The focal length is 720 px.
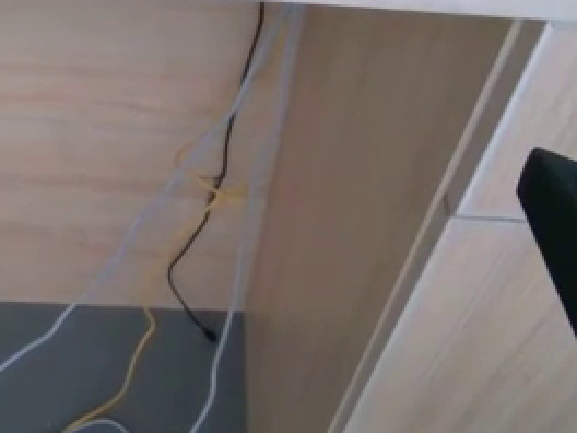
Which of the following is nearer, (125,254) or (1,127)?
(1,127)

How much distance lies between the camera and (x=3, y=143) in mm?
986

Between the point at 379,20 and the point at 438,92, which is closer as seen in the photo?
the point at 438,92

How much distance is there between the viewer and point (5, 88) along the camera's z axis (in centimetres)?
92.0

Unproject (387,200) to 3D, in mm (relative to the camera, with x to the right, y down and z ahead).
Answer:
(69, -11, 536)

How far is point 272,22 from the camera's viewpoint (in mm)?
865

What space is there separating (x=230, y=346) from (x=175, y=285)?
142 millimetres

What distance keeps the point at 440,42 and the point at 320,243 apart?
315 mm

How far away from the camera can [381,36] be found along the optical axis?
56.6 centimetres

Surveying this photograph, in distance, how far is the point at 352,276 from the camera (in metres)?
0.614

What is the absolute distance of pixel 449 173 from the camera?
44.1 centimetres

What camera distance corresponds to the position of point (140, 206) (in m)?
1.093

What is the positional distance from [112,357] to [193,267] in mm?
207

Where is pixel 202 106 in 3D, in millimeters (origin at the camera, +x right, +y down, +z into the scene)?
(-120, -147, 960)

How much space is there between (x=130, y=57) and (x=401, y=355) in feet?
1.775

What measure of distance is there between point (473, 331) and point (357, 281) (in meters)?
0.101

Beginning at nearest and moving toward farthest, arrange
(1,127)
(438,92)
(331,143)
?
(438,92)
(331,143)
(1,127)

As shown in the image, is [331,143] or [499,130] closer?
[499,130]

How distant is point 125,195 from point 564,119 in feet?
2.553

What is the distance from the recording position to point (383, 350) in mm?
551

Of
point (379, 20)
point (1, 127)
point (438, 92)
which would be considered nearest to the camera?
point (438, 92)

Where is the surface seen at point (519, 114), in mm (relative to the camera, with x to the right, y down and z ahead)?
(120, -54, 402)

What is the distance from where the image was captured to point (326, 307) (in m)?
0.690
